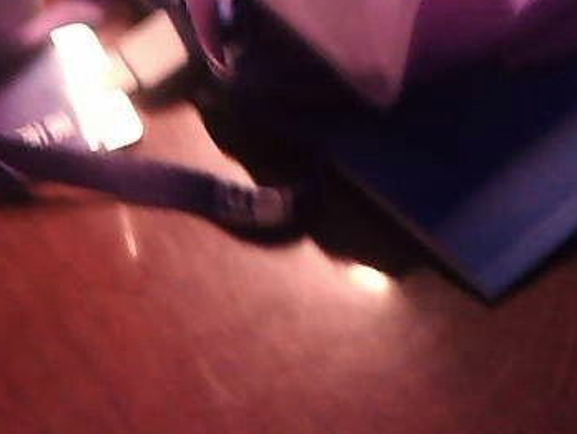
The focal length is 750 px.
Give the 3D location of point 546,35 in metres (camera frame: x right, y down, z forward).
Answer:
(0.081, -0.057, 0.257)

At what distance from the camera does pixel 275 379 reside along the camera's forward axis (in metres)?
0.22

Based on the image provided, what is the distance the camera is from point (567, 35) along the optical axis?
261 millimetres

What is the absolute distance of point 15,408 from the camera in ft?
0.70

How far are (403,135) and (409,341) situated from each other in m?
0.07

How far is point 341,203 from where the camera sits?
0.25m

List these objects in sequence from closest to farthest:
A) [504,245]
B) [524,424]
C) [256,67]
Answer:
[524,424] → [504,245] → [256,67]

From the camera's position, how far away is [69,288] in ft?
0.78

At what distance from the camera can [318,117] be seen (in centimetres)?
25.5

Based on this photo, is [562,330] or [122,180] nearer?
[562,330]

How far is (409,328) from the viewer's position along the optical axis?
0.22 m

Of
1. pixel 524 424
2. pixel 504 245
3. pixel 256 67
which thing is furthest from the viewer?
pixel 256 67

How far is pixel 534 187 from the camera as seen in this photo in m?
0.24

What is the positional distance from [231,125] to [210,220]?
38 mm

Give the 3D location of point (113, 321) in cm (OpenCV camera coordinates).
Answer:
(-5.4, 3.3, 23.0)

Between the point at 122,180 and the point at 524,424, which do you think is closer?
the point at 524,424

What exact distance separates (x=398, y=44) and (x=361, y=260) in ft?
0.21

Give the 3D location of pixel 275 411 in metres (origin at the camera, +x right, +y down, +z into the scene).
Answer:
(-0.004, 0.055, 0.210)

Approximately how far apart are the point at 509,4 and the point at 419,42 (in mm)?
28

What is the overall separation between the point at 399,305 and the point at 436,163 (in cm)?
4.8

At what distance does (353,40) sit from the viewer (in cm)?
24.1

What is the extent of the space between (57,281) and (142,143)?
0.204ft
